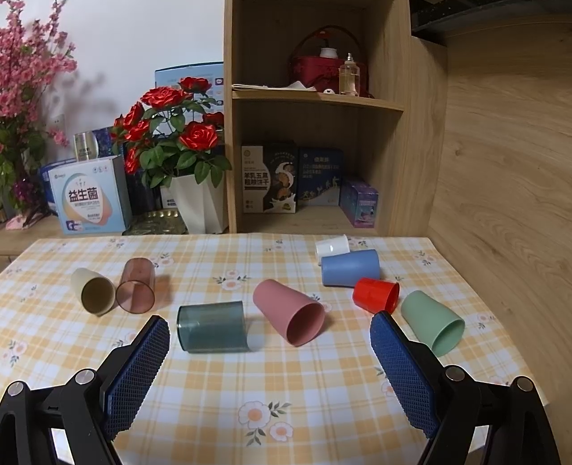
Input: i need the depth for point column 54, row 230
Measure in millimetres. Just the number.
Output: 768
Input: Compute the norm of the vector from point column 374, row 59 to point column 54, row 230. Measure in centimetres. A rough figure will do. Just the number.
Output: 125
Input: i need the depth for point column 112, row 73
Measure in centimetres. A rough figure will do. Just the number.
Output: 78
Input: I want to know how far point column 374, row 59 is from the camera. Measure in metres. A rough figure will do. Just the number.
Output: 0.70
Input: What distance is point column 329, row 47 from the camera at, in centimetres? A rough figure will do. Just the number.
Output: 75
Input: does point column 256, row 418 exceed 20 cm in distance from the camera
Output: Yep.
